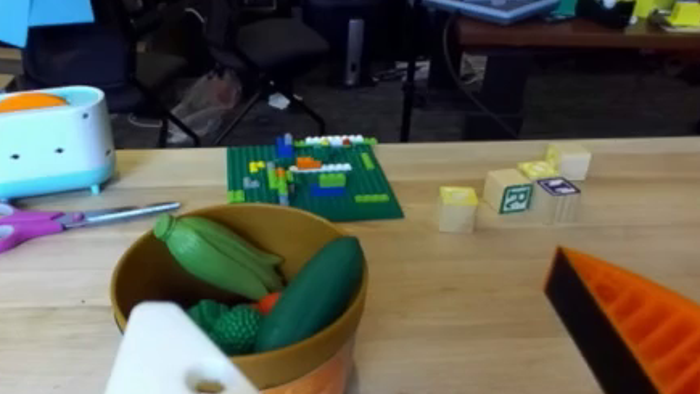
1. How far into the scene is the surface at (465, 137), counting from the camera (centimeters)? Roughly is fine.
Around 166 cm.
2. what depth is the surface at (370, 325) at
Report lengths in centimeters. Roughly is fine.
Around 42 cm.
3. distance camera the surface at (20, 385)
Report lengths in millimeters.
Around 350 mm.
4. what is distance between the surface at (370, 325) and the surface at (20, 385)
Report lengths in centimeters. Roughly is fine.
Around 24 cm.
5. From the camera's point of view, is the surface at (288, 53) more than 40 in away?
Yes.
